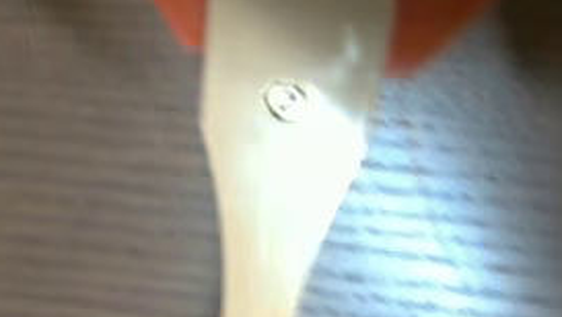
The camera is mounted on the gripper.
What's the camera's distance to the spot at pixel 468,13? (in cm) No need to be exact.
12 cm

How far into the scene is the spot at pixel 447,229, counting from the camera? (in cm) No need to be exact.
16 cm

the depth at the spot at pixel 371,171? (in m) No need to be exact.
0.15 m

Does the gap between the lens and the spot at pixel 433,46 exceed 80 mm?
yes

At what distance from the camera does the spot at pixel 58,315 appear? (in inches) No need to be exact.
7 in

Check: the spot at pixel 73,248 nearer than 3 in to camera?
no

